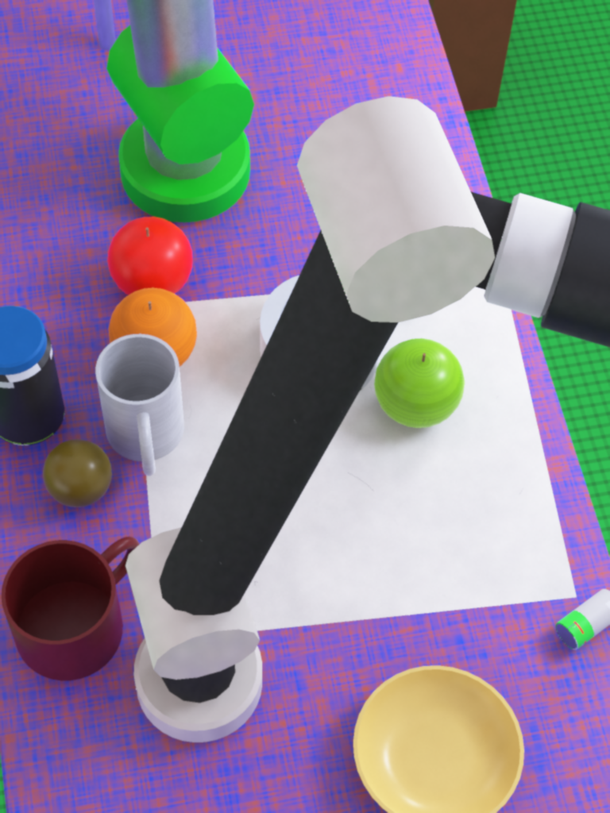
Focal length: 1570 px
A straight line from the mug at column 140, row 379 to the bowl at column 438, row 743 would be 40 cm long.
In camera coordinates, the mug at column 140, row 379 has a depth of 135 cm.
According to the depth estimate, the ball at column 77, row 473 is 128 cm from the camera.
